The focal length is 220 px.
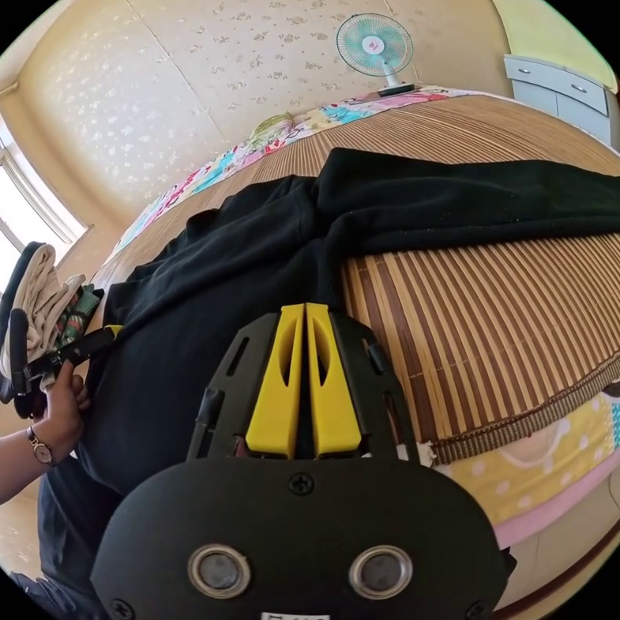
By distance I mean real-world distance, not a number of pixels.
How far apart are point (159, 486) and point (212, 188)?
34.64 inches

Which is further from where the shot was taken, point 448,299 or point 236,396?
point 448,299

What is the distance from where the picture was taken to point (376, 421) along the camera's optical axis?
6.4cm

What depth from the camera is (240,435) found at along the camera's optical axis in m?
0.059

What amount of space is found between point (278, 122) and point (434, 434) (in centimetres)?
138.8

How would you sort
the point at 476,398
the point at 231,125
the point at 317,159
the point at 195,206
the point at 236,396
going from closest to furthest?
the point at 236,396 → the point at 476,398 → the point at 317,159 → the point at 195,206 → the point at 231,125

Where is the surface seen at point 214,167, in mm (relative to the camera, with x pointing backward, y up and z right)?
(-1066, 835, -548)

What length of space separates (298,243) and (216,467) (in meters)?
0.194

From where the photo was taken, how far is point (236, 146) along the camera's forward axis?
1201mm

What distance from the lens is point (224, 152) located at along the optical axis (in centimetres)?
125.3

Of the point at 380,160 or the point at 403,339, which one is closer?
the point at 403,339

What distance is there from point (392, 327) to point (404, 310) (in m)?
0.016

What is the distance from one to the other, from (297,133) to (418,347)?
3.141ft

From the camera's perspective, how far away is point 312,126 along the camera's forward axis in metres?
0.728

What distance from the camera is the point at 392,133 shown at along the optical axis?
0.371 metres

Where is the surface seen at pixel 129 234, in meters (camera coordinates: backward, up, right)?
(-1.088, 0.492, -1.144)

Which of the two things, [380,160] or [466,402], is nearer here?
[466,402]

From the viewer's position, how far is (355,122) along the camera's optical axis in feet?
1.784

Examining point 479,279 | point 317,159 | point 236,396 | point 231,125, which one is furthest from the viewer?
point 231,125

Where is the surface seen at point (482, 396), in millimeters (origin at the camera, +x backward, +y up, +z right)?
(-95, -46, 95)

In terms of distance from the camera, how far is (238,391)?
0.072 m

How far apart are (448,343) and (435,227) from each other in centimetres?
10.1

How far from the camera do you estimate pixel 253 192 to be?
0.330 meters
